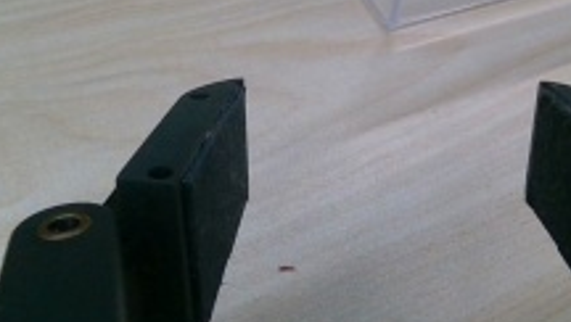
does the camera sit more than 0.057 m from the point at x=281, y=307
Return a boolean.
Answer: True
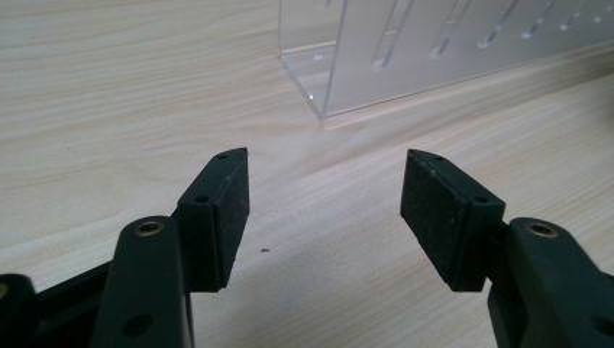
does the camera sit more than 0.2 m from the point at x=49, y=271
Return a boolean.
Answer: False
